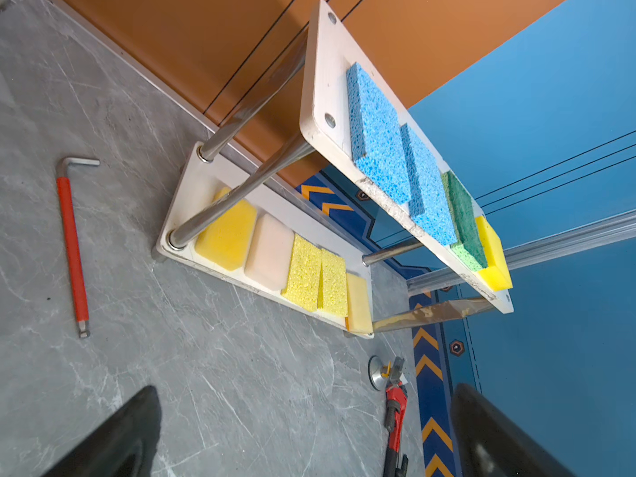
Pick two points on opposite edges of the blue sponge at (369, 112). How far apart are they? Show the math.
True size ≈ 12.6 cm
Opposite edges: (362, 68), (384, 192)
Size in the image = √((384 - 362)² + (192 - 68)²) = 126 px
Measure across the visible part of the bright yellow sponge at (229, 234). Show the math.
True size ≈ 11.0 cm
Opposite edges: (213, 262), (248, 203)
Size in the image = √((248 - 213)² + (262 - 203)²) = 69 px
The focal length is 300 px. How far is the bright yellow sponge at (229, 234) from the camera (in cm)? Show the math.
Distance from the camera = focal length × true size / size in the image = 300 × 11.0 / 69 = 47.8 cm
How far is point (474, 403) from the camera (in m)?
0.085
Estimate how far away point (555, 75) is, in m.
0.520
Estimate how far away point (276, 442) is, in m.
0.497
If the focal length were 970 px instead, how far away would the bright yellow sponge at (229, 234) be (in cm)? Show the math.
Distance from the camera = focal length × true size / size in the image = 970 × 11.0 / 69 = 154.6 cm
